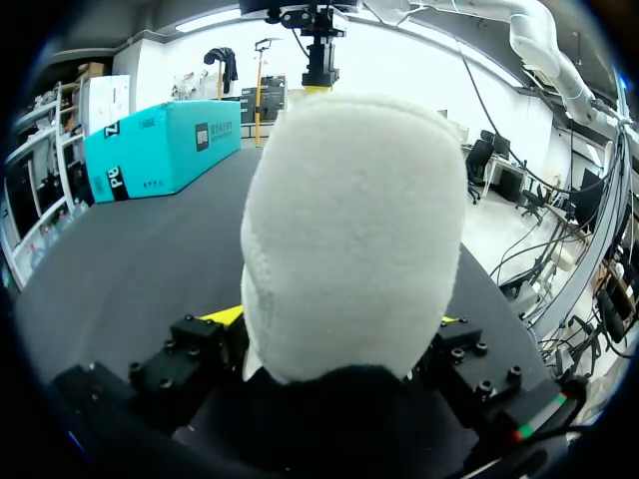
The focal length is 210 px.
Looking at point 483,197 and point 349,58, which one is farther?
point 483,197

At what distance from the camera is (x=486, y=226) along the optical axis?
1.944 metres

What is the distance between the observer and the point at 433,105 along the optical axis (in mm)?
2515

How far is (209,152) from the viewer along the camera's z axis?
389 mm

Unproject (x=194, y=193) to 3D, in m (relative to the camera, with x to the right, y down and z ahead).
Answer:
(-0.210, -0.067, 0.289)

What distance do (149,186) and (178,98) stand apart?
3504 millimetres

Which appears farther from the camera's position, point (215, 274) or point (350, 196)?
point (215, 274)

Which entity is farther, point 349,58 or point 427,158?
point 349,58

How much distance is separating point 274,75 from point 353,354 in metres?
2.976

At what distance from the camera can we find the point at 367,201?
0.043 m

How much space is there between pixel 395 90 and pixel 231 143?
299.5 centimetres

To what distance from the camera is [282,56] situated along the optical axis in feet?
6.758

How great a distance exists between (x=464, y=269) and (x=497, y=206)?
12.114ft

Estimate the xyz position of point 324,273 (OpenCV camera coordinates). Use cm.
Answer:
(0.0, 0.9, 4.6)

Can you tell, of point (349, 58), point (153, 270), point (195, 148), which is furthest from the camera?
point (349, 58)

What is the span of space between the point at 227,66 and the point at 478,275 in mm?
2818

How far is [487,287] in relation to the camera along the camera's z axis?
0.508 feet

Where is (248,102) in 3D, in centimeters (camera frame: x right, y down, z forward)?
(-98.0, -170.4, 218.6)

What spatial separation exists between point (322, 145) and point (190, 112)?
391 millimetres

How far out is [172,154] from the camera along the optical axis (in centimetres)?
25.4

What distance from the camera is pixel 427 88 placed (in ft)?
7.750

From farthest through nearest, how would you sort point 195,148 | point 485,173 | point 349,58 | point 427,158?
1. point 485,173
2. point 349,58
3. point 195,148
4. point 427,158

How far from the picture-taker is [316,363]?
0.052m
